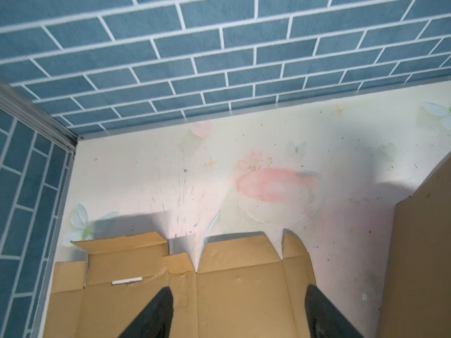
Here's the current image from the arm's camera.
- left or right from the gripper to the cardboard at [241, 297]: right
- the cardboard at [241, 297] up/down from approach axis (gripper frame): down 9 in
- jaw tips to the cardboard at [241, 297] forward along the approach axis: 6 in
